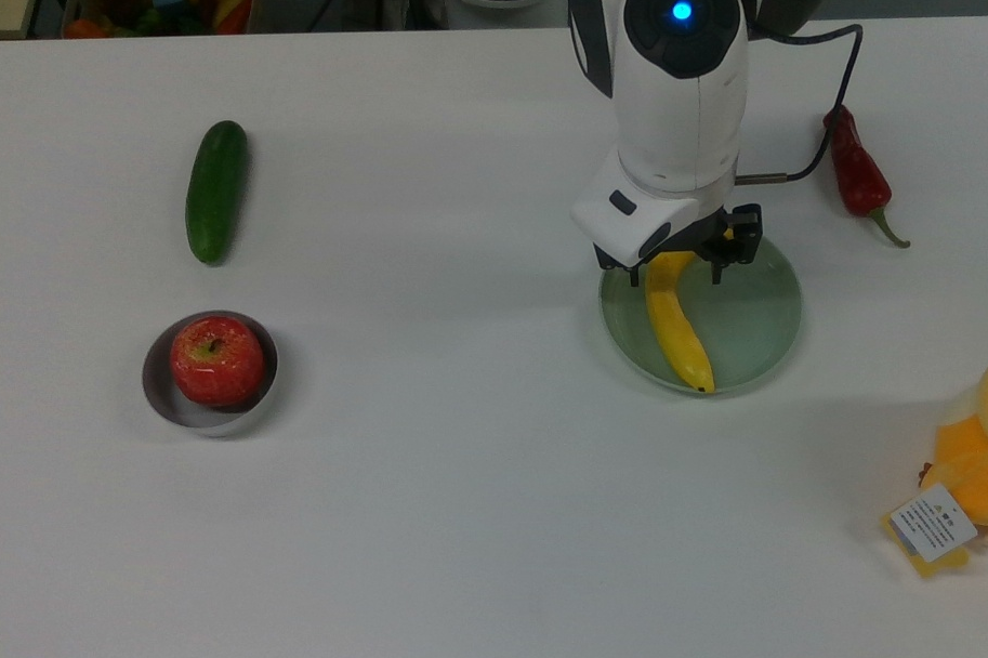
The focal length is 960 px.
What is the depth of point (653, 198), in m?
0.68
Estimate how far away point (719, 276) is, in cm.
87.1
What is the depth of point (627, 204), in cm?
68.7
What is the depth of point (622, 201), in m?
0.69
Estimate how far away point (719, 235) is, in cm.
79.8
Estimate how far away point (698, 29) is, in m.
0.56
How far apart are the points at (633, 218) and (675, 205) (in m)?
0.03
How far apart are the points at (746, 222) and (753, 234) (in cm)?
1.2
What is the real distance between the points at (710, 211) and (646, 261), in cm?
12.9
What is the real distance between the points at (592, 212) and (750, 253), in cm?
19.1
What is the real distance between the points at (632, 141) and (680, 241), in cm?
13.5
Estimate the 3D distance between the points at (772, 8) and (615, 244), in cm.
18.8
